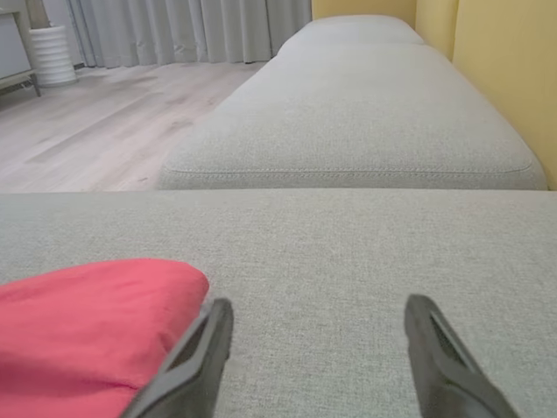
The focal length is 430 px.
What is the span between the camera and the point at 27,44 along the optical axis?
2903mm

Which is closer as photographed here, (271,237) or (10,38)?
(271,237)

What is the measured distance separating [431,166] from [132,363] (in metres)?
0.471

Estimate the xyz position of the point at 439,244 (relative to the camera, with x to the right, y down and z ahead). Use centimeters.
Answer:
(11.5, 2.5, 30.3)

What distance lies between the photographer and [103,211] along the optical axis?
39.9 cm

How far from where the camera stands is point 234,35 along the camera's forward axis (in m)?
3.676

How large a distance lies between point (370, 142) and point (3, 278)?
0.457 meters

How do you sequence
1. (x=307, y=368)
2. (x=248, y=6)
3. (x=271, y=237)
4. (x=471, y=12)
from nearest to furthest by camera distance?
1. (x=307, y=368)
2. (x=271, y=237)
3. (x=471, y=12)
4. (x=248, y=6)

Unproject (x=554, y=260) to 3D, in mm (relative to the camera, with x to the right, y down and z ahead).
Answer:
(187, 34, 277)

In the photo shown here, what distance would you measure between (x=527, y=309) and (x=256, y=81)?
889 mm

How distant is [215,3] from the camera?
3.615 metres

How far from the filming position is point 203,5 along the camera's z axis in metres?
3.627

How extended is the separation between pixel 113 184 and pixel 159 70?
2.295 meters

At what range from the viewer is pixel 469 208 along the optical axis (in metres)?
0.366

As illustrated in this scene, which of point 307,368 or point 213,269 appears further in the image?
point 213,269

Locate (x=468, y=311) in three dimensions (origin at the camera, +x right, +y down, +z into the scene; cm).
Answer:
(10.9, 5.8, 23.3)

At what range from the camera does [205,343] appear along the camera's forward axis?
0.089m

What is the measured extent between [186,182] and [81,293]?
1.302 feet

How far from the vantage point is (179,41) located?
148.85 inches

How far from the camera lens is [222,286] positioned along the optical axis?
0.269m

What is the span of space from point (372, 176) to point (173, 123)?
1769 millimetres

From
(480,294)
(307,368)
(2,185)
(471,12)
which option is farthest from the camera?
(2,185)

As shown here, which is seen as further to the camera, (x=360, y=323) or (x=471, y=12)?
(x=471, y=12)
